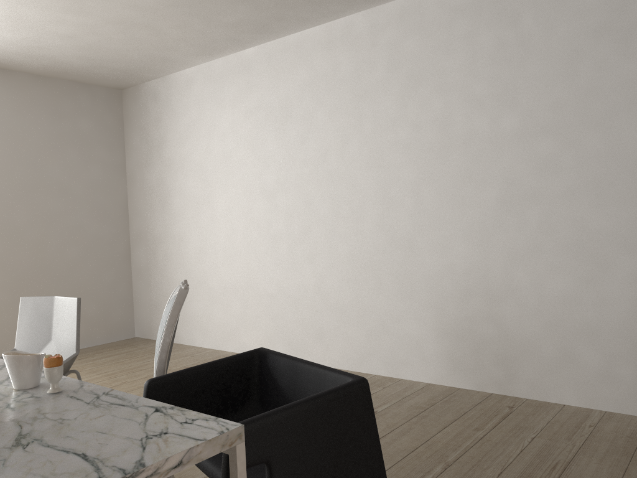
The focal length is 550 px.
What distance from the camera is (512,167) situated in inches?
119

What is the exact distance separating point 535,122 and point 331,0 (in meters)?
1.44

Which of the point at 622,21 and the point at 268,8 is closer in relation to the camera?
the point at 622,21

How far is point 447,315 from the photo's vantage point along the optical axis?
130 inches

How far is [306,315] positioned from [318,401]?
261 cm

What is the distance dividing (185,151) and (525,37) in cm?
289

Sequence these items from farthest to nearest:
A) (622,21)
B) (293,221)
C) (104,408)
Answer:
(293,221)
(622,21)
(104,408)

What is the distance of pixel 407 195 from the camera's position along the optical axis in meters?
3.43

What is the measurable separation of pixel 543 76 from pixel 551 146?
1.21ft

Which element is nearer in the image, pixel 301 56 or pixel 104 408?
pixel 104 408

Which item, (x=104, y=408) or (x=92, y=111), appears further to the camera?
(x=92, y=111)

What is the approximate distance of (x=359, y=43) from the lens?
142 inches

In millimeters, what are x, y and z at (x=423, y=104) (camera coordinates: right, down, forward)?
(634, -810, 3335)

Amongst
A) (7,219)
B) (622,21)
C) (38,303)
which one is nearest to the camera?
(38,303)

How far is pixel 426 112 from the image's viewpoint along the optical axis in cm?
333

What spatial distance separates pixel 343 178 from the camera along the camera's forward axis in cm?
373

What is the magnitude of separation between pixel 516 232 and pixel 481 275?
32 cm

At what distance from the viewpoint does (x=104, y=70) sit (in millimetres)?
4617

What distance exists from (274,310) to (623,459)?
253 centimetres

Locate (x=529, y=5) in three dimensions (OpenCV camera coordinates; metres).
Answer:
(1.12, -1.24, 2.93)

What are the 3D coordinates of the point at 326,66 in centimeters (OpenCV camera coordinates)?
(5, -118, 377)

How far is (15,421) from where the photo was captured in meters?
1.29

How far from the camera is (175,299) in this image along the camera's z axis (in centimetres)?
187
